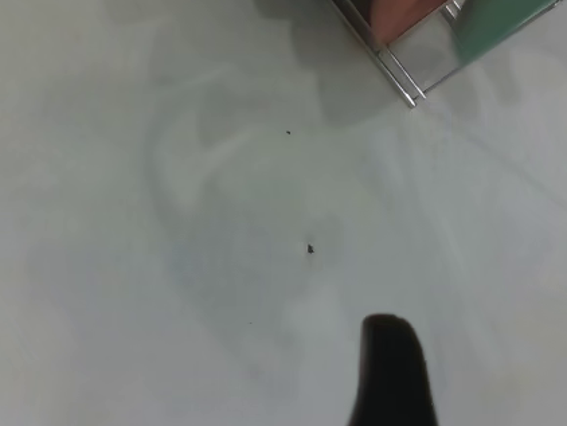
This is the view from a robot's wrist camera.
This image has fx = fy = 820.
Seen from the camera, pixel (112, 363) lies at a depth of 353 mm.
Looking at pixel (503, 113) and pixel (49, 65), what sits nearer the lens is pixel (49, 65).
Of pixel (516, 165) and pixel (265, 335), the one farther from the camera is pixel (516, 165).
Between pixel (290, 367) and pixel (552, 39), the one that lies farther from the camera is pixel (552, 39).
